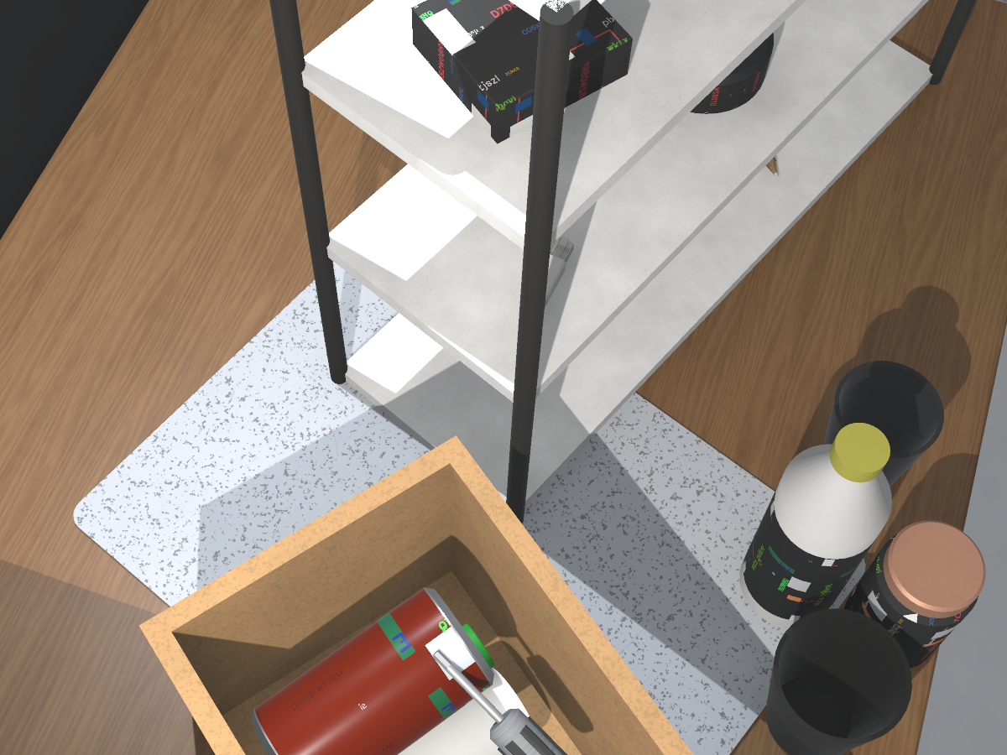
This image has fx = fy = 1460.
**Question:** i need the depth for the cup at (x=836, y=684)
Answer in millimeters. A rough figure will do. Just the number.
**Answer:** 927

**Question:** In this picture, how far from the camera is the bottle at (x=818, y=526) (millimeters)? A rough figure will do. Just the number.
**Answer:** 823

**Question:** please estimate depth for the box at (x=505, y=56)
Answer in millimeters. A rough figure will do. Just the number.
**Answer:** 712

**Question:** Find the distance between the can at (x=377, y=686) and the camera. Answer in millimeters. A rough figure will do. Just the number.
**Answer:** 774

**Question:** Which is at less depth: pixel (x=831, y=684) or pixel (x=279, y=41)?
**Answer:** pixel (x=279, y=41)

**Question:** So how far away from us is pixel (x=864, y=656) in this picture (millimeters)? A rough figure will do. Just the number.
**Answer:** 886

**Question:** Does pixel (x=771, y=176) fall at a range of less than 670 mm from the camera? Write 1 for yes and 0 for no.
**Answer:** 0

